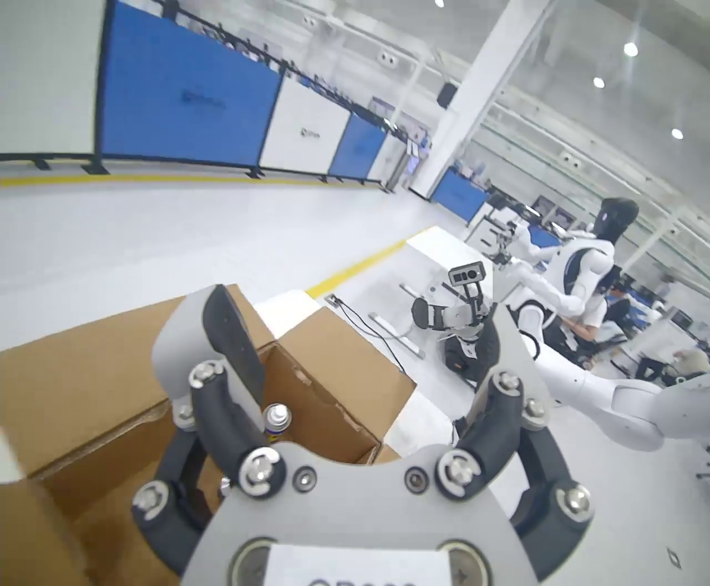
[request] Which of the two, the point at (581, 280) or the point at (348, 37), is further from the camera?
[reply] The point at (348, 37)
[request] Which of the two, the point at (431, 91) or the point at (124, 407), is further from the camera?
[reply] The point at (431, 91)
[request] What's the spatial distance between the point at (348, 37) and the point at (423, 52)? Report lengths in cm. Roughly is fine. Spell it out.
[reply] One hundred seventy-seven centimetres
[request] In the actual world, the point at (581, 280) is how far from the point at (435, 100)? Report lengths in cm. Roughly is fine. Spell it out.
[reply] Six hundred eighty-five centimetres
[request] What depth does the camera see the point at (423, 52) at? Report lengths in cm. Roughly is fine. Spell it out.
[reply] Five hundred ninety centimetres
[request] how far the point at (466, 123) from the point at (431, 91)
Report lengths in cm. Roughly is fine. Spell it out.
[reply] One hundred fifty centimetres
